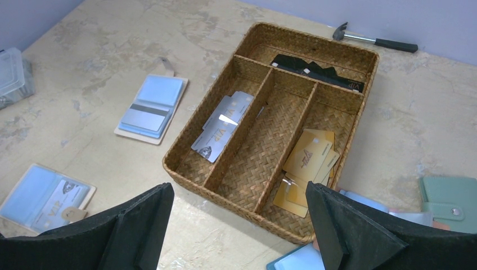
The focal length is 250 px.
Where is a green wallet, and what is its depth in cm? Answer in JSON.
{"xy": [448, 192], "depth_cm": 35.2}
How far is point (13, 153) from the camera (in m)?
0.504
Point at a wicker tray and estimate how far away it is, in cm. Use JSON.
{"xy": [244, 195], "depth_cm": 40.5}
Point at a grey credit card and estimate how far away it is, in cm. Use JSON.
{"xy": [144, 117], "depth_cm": 49.0}
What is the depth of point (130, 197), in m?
0.430
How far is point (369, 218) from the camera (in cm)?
8.3
